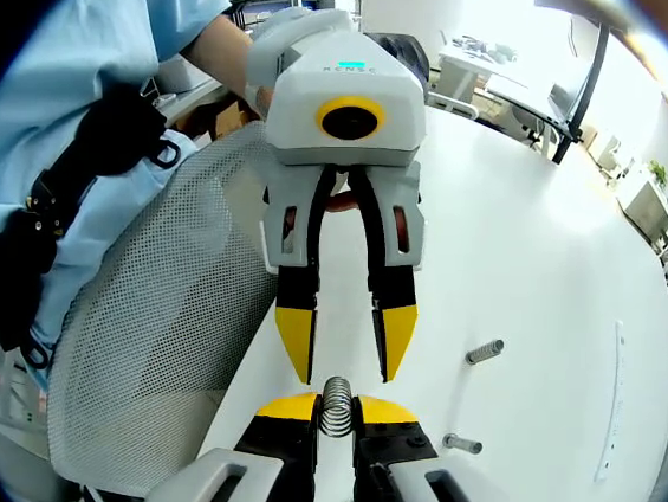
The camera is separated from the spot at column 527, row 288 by 271 mm.
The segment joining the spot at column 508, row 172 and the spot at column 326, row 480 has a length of 595 mm.
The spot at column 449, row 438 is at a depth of 171 mm.
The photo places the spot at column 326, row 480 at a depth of 164 mm.
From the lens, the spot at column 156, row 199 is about 196 mm away.
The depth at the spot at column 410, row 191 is 138 mm.
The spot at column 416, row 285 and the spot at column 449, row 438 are 174 mm apart.
